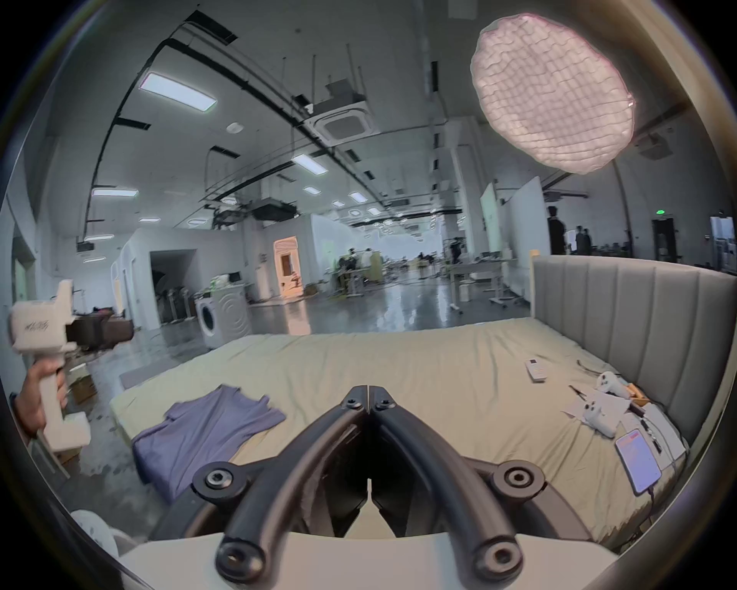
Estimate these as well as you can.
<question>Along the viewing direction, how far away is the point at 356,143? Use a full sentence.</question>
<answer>In this image, the depth of the point at 356,143 is roughly 614.9 cm.</answer>
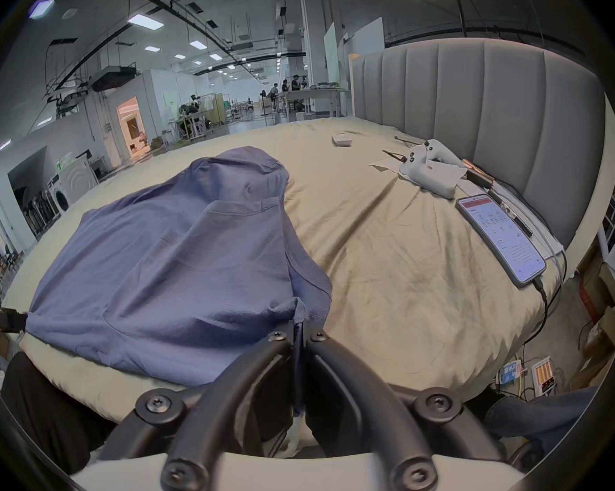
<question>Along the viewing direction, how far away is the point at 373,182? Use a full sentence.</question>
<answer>In this image, the depth of the point at 373,182 is roughly 30.2 cm.</answer>
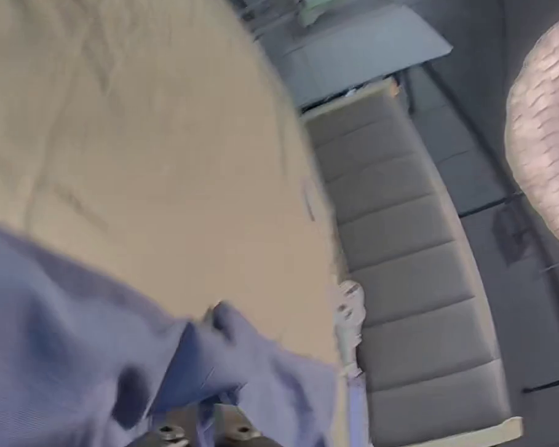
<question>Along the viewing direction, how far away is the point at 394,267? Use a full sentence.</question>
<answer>In this image, the depth of the point at 394,267 is roughly 91.9 cm.</answer>
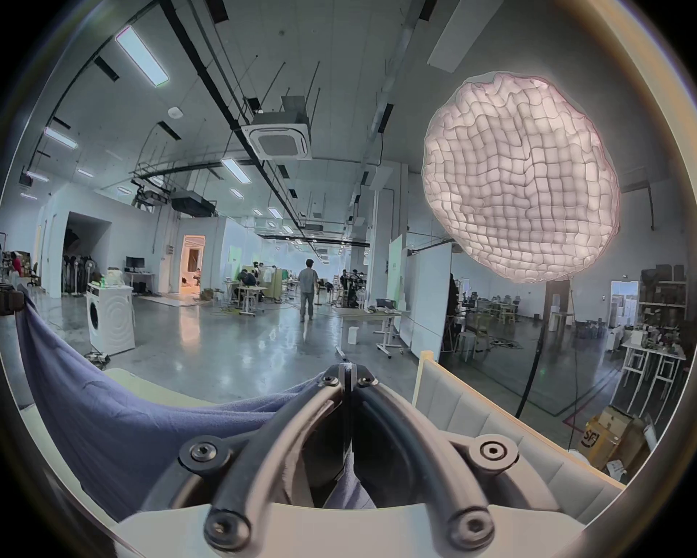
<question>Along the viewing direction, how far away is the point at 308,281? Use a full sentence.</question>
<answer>In this image, the depth of the point at 308,281 is roughly 567.7 cm.</answer>
